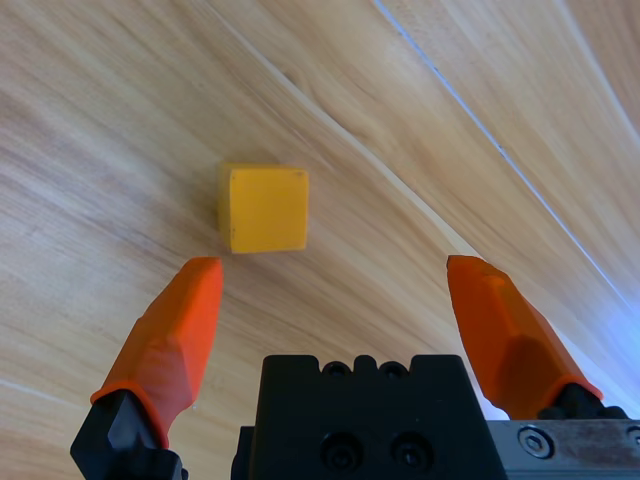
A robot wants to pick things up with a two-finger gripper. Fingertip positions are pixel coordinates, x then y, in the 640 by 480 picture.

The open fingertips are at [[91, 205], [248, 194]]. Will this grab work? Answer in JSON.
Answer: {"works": false, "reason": "finger_hits_object"}

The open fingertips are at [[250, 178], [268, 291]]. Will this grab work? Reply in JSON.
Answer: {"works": false, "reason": "finger_hits_object"}

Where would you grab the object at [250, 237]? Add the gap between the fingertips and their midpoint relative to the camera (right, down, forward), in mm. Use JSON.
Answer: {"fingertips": [[199, 204], [309, 201]], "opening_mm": 61, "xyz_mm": [-34, -25, 215]}

